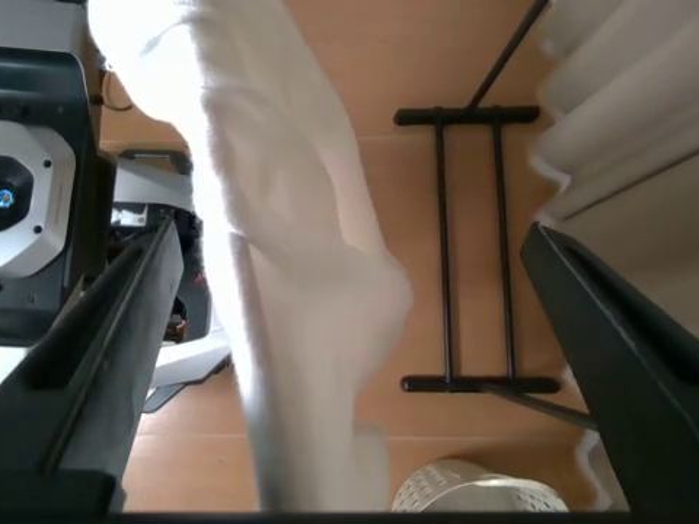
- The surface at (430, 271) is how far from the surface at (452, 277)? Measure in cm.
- ~6.1 centimeters.
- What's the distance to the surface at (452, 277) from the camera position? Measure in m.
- ~1.301 meters.
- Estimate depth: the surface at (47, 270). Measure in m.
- ~0.414 meters.
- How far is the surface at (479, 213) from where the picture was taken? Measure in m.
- ~1.322 meters.
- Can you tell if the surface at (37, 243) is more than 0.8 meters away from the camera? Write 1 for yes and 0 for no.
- 0
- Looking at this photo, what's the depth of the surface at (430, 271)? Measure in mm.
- ~1304 millimeters.
